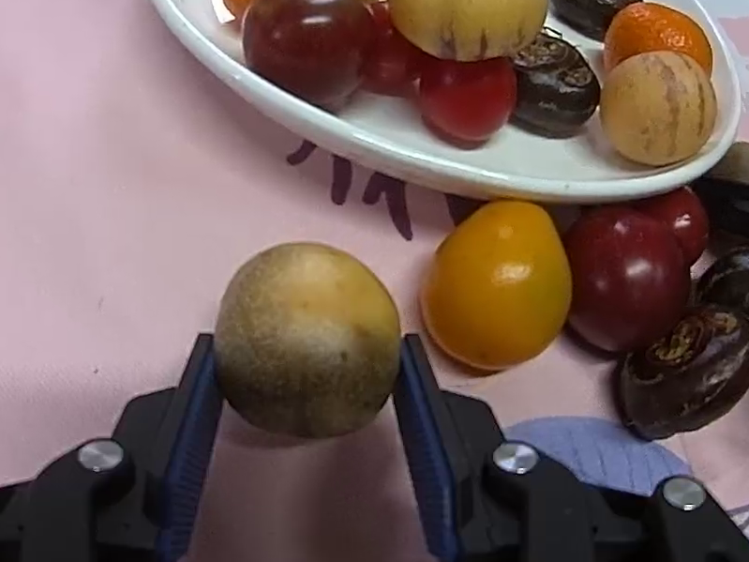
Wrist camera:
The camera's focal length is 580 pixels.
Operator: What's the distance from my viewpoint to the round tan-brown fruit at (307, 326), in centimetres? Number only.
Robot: 10.4
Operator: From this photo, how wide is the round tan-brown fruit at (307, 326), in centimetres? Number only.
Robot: 3.6
